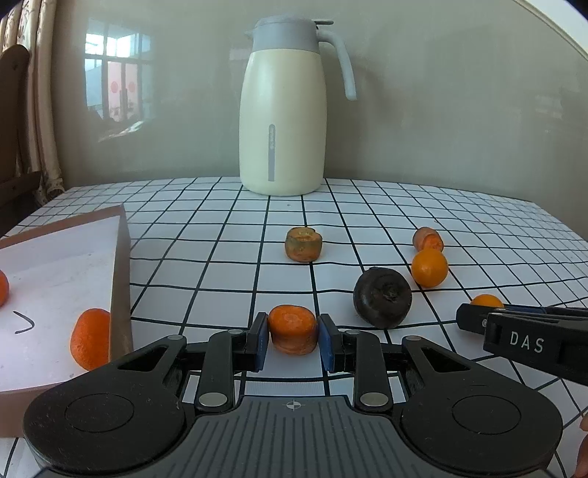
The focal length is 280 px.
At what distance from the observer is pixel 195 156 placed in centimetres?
48.5

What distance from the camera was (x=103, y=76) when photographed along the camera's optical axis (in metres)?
0.377

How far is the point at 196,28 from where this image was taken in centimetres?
35.5

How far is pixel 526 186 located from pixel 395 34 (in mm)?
497

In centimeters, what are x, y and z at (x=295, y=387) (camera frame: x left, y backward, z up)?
(-0.1, -14.1, -7.4)

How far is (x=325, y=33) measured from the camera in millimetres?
292

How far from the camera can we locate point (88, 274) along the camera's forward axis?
0.209m

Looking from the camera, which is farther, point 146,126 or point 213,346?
point 146,126

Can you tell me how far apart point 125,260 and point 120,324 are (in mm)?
96

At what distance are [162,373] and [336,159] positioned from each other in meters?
0.491

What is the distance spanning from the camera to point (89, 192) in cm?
42.4

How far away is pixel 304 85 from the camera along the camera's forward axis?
31.9 centimetres

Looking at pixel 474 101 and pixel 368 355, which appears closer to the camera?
pixel 368 355

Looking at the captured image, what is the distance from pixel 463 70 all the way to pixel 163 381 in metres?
0.650

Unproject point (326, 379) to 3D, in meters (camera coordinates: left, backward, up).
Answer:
(-0.018, -0.146, -0.072)

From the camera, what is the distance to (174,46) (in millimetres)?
369

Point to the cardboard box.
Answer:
[121, 279]

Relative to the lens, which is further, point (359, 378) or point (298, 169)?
point (298, 169)
